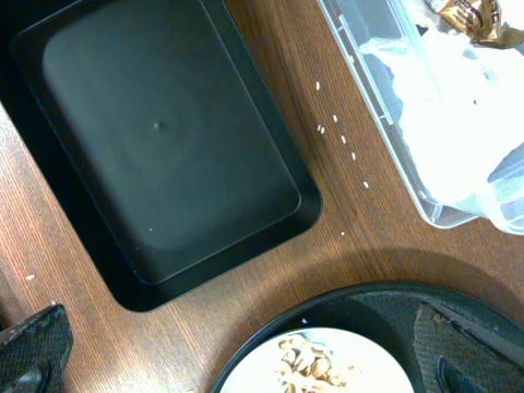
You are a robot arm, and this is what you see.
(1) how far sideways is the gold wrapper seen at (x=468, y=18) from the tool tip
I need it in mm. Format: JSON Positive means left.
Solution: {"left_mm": -184}
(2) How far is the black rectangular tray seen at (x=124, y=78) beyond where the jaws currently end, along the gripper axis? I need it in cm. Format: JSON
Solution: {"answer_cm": 25.2}
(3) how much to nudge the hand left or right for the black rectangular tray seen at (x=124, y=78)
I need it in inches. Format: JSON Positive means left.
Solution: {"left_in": 4.1}
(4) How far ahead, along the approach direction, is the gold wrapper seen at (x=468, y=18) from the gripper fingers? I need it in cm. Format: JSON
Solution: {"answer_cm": 25.5}
